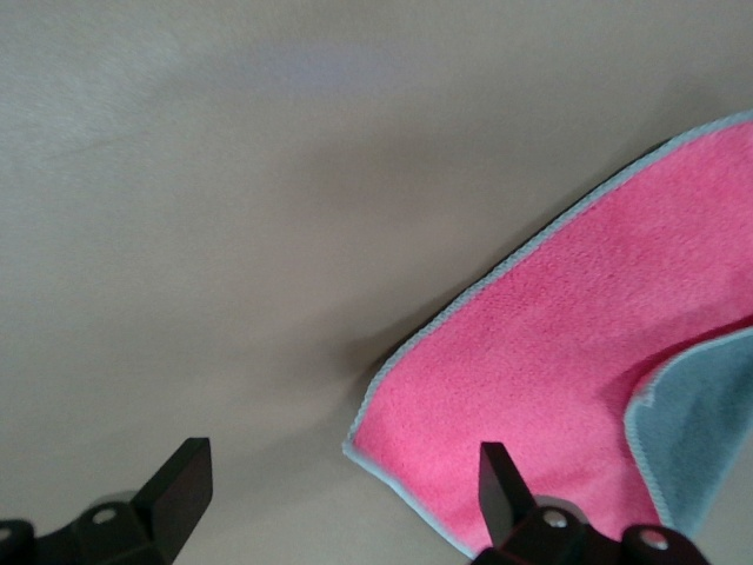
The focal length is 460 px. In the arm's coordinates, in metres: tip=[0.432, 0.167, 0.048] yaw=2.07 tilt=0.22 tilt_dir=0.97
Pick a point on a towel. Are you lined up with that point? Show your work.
Towel: at (588, 354)
Going straight down, the gripper lands at: (343, 373)
Gap right in the image ~ 0.123 m
Gap up in the image ~ 0.002 m
Image right, in the arm's axes = (cos(yaw), sin(yaw)) = (cos(2.07), sin(2.07)) = (-0.479, 0.878)
Image up, in the arm's axes = (-sin(yaw), cos(yaw)) = (-0.878, -0.479)
Move = gap right * image right + gap up * image up = 0.123 * (-0.479, 0.878) + 0.002 * (-0.878, -0.479) = (-0.061, 0.107) m
Target = tip + move = (0.432, 0.167) + (-0.061, 0.107) = (0.371, 0.274) m
Length of the move = sqrt((-0.061)**2 + 0.107**2) = 0.123 m
Lined up (within 0.02 m)? 0.123 >= 0.02, so no
